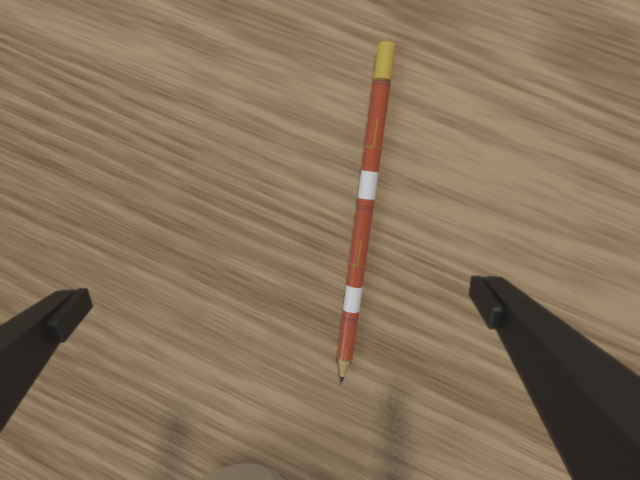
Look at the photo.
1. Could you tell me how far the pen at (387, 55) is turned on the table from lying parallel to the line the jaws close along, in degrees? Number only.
82
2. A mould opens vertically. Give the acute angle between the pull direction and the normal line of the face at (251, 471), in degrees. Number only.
90
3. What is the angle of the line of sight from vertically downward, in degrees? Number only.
15
